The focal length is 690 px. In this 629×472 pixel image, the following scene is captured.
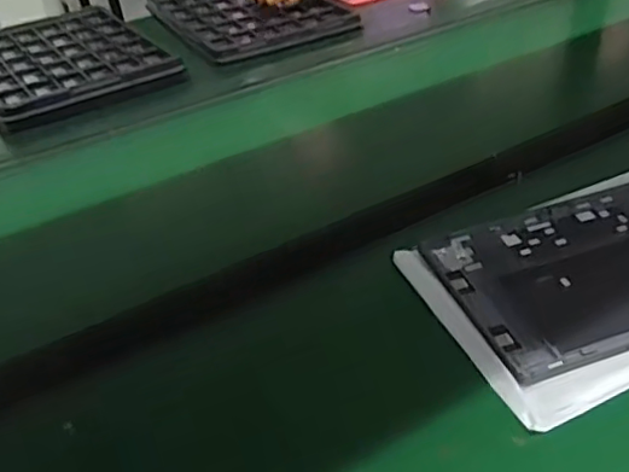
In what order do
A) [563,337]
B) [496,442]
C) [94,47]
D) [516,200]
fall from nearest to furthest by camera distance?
1. [496,442]
2. [563,337]
3. [516,200]
4. [94,47]

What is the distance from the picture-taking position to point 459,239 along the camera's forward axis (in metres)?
0.583

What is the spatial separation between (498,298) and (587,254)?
3.99 inches

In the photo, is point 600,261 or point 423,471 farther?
point 600,261

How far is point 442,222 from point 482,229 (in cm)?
4.7

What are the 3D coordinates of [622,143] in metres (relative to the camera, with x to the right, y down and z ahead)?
(0.315, -0.094, 0.690)

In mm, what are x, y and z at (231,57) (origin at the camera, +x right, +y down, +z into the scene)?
(-106, -230, 911)

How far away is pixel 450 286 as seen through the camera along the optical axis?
0.532 m

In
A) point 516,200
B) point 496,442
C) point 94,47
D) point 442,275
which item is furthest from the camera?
point 94,47

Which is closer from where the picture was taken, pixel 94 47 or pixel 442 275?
pixel 442 275

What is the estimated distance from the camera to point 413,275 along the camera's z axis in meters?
0.548

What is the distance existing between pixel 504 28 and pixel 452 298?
2.409 feet

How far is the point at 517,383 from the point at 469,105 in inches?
31.98

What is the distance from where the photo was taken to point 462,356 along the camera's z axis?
482 millimetres

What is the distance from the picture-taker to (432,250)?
1.869ft

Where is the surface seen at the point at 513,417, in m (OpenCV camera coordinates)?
(0.131, 0.119, 0.439)

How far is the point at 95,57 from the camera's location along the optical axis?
92.1 centimetres

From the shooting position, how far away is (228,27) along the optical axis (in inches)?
39.62

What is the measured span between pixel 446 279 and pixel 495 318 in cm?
5.5

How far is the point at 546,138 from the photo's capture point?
0.679m

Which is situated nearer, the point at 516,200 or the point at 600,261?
the point at 600,261

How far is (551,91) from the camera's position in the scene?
1.188 metres

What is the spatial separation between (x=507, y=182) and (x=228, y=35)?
499 millimetres
